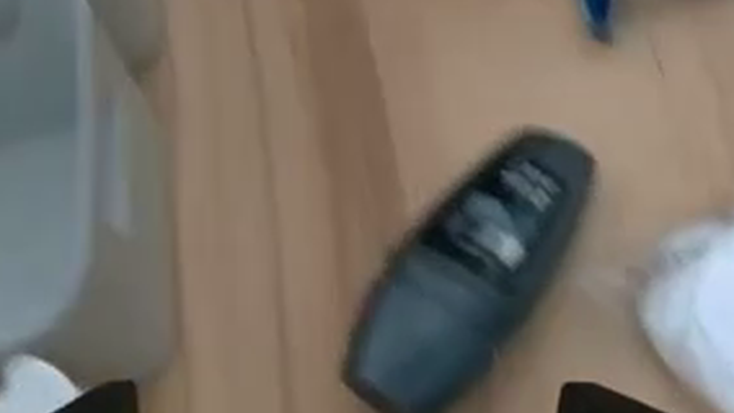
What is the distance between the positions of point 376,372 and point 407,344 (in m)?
0.01

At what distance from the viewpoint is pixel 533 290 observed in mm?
258

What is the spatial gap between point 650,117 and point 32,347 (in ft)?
0.71

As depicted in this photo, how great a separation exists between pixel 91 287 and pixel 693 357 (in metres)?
0.17

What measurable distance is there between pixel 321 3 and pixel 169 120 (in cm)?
8.0

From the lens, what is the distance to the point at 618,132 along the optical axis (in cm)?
30.3

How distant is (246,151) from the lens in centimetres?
33.5

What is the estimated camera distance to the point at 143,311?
27.8cm

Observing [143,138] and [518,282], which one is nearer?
[518,282]

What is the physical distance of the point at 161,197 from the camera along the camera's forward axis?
31.9 centimetres

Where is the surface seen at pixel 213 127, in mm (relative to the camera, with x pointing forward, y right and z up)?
(344, -64, 32)

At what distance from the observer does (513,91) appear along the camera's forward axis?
320mm

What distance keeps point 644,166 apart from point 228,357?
0.520 ft

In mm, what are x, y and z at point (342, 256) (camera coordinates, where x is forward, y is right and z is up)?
(306, -10, -19)

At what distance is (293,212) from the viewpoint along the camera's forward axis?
0.32m

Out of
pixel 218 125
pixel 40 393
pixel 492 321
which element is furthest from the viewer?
pixel 218 125

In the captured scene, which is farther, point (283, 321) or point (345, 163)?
point (345, 163)

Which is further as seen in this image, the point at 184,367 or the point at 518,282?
the point at 184,367

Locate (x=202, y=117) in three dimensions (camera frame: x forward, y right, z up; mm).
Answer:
(348, -69, 37)

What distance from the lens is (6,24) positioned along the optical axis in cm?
30.8

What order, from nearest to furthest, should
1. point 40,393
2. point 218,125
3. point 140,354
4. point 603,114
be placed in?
point 40,393, point 140,354, point 603,114, point 218,125

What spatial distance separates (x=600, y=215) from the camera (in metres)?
0.29

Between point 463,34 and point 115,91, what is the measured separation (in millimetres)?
136
